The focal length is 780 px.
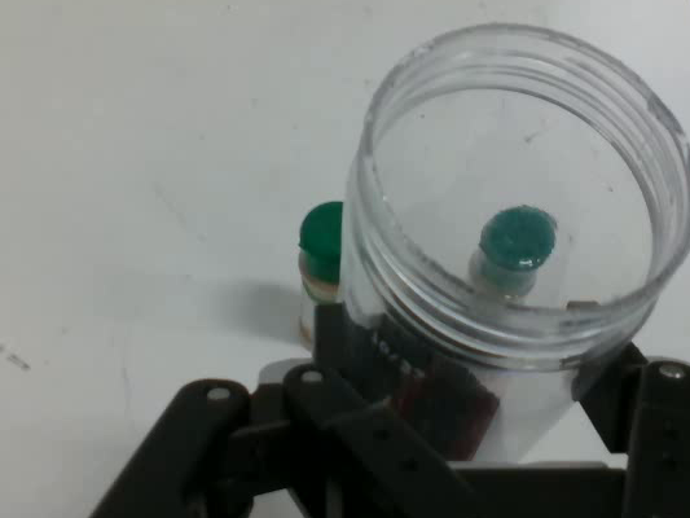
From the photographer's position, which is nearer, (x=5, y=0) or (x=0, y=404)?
(x=0, y=404)

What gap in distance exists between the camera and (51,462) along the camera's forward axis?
409 mm

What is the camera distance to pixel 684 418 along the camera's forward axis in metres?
0.128

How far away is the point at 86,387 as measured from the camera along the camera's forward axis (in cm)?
43.4

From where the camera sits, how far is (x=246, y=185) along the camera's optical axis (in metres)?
0.522

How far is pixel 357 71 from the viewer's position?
58.9 centimetres

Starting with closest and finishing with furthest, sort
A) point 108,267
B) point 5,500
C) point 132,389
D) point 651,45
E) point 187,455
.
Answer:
point 187,455 < point 5,500 < point 132,389 < point 108,267 < point 651,45

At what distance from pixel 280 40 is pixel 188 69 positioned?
75mm

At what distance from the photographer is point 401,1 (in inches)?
25.12

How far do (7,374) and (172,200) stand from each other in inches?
5.84

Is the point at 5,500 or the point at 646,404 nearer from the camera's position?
the point at 646,404

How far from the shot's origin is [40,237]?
0.491 m

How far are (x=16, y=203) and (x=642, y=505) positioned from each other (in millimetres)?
478

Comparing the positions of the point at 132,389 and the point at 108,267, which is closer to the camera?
the point at 132,389

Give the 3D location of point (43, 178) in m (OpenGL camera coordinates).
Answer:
(-0.200, 0.054, -0.518)

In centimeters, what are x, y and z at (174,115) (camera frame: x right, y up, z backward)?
(-12.2, 10.2, -55.6)

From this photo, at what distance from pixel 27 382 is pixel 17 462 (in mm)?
46

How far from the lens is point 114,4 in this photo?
622 millimetres

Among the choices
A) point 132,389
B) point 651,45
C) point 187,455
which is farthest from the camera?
point 651,45

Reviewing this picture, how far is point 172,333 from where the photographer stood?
0.456m

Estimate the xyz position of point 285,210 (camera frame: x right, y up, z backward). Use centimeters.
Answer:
(-3.9, 3.2, -51.2)

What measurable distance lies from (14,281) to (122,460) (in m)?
0.136

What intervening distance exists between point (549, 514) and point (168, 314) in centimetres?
37.8
